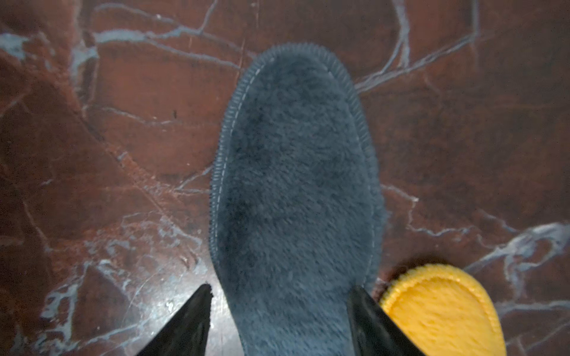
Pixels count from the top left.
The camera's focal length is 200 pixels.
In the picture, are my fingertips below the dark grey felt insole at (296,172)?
yes
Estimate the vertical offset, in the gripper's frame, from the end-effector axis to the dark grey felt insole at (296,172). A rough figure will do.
up 2in
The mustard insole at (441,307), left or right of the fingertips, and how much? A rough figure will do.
right 3in
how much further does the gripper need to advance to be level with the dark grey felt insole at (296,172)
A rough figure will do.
1in
